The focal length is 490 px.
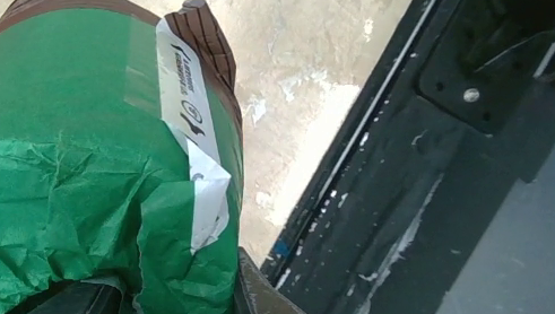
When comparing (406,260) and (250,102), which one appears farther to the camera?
(406,260)

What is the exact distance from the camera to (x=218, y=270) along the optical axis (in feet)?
0.356

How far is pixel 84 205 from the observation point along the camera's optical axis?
9.7 centimetres

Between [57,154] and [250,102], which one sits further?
[250,102]

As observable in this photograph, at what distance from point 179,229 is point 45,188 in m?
0.029

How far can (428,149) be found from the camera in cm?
36.1

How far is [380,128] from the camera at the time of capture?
1.164 ft

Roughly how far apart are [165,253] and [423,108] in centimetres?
29.0

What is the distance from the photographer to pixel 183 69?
0.470 ft

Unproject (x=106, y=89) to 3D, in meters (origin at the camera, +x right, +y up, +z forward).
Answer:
(-0.042, 0.016, 0.115)

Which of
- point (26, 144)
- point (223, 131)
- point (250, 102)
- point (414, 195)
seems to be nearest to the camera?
point (26, 144)

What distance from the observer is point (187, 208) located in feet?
0.332

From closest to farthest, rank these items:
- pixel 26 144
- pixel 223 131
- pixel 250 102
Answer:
pixel 26 144, pixel 223 131, pixel 250 102

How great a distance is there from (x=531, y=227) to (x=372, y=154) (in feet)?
0.433

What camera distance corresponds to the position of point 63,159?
0.094 metres

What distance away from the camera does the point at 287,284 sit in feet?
1.138

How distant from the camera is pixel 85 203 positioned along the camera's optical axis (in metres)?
0.097

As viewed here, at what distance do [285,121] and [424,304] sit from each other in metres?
0.167

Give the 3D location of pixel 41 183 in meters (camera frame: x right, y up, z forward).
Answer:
(-0.048, -0.005, 0.094)

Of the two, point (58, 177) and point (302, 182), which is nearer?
point (58, 177)

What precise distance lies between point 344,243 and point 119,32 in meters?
0.251

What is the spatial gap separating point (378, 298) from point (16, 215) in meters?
0.305

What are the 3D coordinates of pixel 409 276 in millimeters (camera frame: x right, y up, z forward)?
(93, -85, 362)
